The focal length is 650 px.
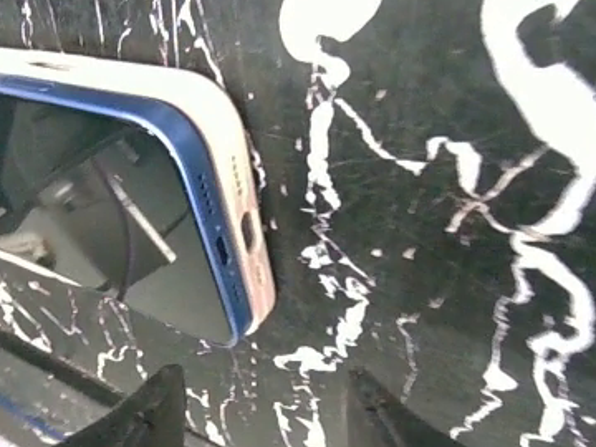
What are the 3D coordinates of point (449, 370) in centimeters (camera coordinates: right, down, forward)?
(3.8, 3.7, 16.3)

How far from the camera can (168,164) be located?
0.145 meters

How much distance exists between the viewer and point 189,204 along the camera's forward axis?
15.0 cm

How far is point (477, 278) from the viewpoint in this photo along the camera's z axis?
143 mm

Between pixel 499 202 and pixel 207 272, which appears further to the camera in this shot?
pixel 207 272

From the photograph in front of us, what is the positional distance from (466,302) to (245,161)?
60 millimetres

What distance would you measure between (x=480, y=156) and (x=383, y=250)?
0.035m

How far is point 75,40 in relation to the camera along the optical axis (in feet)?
0.544

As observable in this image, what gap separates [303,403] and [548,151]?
121 millimetres

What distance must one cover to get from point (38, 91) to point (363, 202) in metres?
0.083

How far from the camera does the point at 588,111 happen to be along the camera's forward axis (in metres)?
0.112

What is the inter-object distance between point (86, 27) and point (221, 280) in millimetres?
70

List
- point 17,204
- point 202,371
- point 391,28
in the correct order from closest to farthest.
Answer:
point 391,28 < point 17,204 < point 202,371

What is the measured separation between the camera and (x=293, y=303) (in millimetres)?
180

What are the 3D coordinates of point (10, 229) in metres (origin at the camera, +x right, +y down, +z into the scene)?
(-0.096, 0.002, 0.214)

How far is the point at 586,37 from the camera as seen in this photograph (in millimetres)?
106

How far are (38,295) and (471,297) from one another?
0.620 ft

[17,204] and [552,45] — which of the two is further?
[17,204]

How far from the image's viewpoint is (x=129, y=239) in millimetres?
175

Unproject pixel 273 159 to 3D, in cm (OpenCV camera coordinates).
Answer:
(-0.6, -1.5, 15.4)

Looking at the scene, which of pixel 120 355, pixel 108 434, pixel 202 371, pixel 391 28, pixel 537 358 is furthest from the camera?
pixel 120 355

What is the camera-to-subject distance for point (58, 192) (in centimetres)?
18.1

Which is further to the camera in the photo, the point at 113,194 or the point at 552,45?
the point at 113,194
